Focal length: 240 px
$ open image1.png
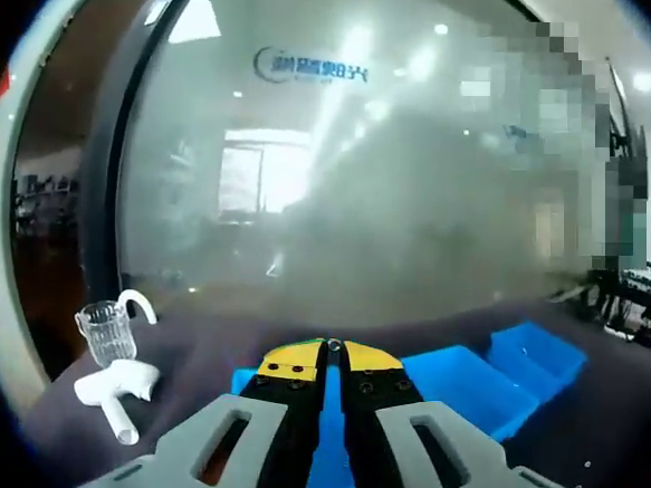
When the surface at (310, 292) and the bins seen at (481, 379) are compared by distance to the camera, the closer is the bins seen at (481, 379).
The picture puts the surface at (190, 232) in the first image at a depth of 0.430 m.
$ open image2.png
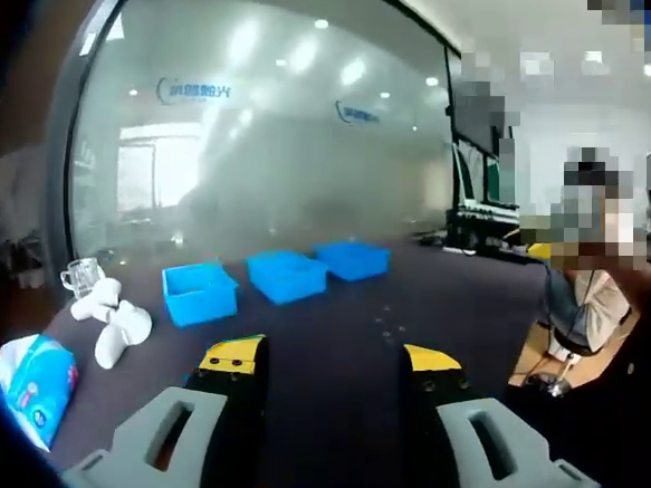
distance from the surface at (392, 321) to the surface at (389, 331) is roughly 0.033 m
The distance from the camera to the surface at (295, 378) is 0.227 m.
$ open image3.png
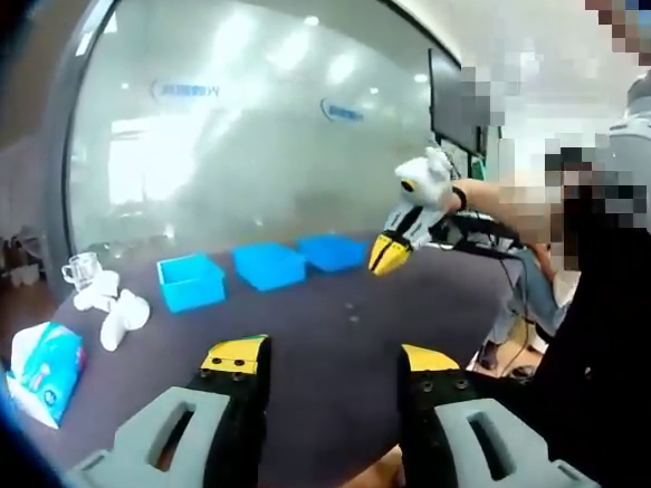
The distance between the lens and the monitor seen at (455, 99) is 0.762 m.
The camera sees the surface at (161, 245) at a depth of 0.604 m.
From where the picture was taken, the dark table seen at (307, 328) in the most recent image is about 0.336 m away.
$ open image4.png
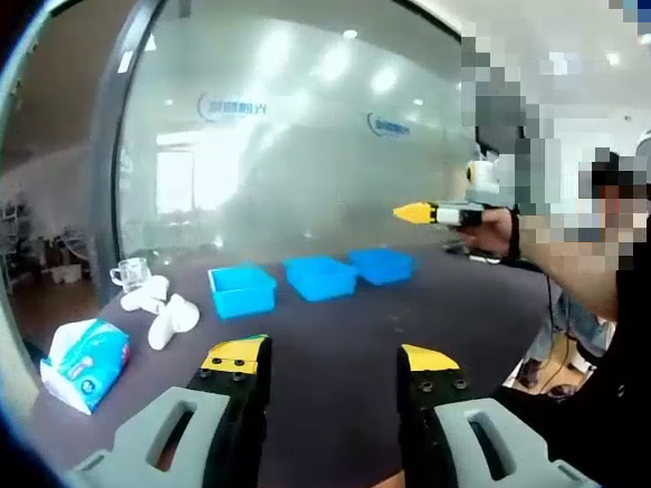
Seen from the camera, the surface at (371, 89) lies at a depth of 0.823 m.
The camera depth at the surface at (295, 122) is 0.737 m.
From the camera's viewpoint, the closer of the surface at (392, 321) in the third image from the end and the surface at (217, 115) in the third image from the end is the surface at (392, 321) in the third image from the end.
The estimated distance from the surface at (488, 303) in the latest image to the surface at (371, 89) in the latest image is 0.891 m.
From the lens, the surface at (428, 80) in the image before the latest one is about 1.161 m away.
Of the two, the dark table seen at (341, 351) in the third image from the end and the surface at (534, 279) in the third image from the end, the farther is the surface at (534, 279) in the third image from the end.
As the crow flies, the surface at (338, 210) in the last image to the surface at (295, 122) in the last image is 0.357 m.
